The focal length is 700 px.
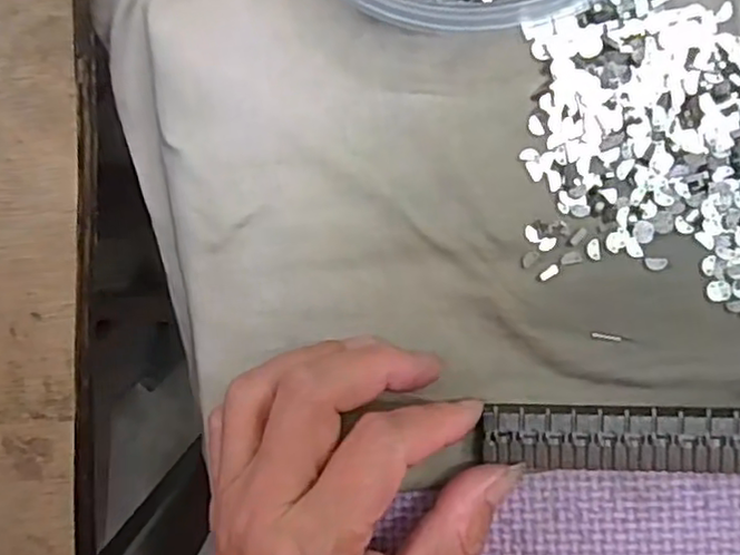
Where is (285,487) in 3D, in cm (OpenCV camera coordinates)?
(-2.4, 5.9, 20.2)

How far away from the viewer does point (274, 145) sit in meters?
0.229

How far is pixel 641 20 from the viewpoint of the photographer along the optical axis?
0.222m

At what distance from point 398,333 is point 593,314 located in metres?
0.062

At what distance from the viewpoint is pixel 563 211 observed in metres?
0.229

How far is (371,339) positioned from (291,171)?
0.061 meters

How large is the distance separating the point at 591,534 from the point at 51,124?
0.218 metres

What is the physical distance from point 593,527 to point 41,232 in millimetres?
202

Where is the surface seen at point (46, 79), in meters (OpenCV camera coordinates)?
(-0.099, -0.060, 0.204)

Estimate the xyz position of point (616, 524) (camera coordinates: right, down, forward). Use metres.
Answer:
(0.080, 0.080, 0.243)

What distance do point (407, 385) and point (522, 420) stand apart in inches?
1.51

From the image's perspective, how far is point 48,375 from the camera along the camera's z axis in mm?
215

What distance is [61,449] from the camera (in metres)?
0.217

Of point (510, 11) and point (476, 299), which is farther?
point (476, 299)

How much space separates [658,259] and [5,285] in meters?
0.206

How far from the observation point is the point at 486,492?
22.2 cm

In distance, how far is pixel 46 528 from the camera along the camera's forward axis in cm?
22.1

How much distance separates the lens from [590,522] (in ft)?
0.797

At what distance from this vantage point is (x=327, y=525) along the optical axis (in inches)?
7.54
